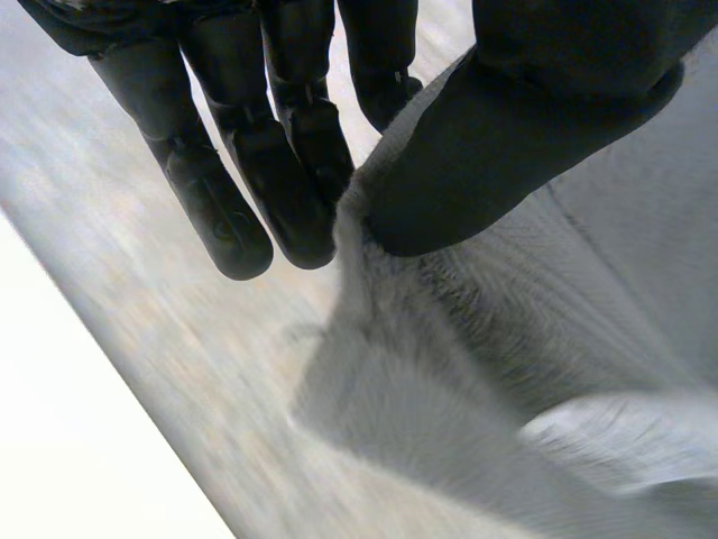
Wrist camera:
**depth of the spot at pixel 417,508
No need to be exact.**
about 50 centimetres

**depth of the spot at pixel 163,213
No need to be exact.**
about 61 centimetres

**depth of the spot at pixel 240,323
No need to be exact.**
about 57 centimetres

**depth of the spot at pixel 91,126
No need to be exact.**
about 65 centimetres

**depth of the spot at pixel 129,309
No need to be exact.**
about 60 centimetres

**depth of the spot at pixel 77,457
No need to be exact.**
about 55 centimetres

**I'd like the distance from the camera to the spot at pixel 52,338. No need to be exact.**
about 59 centimetres

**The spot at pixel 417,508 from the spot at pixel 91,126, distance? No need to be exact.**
about 69 centimetres

